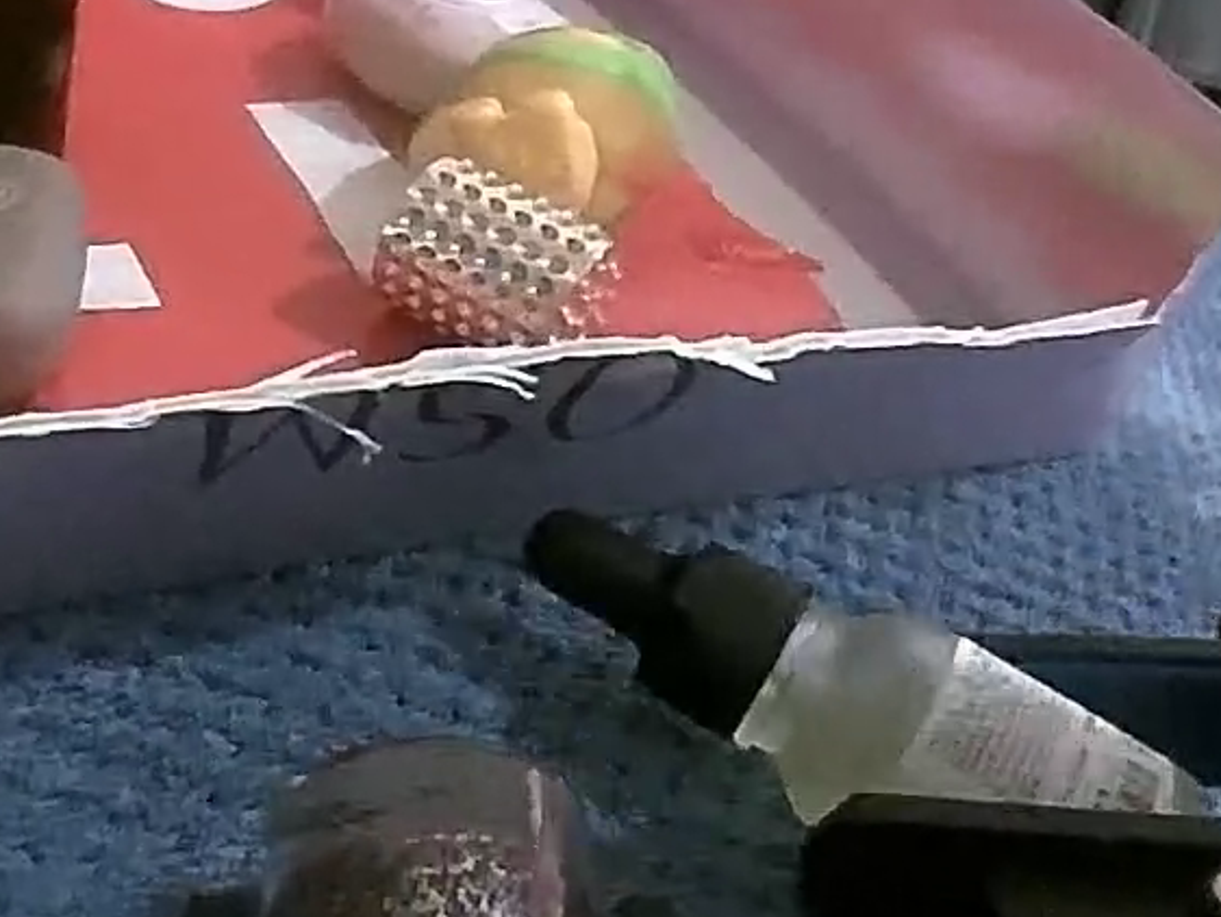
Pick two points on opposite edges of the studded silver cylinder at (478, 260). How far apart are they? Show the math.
True span ≈ 3.3 cm
Endpoints: (393, 218), (595, 319)
Span in the image = √((595 - 393)² + (319 - 218)²) = 226 px
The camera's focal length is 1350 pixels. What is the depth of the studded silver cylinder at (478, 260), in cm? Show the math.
Distance = focal length · true span / span in the image = 1350 · 3.3 / 226 = 19.7 cm
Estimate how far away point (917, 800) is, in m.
0.14
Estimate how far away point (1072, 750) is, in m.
0.14
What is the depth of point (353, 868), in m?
0.11
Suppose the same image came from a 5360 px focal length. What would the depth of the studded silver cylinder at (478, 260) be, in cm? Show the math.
Distance = focal length · true span / span in the image = 5360 · 3.3 / 226 = 78.3 cm
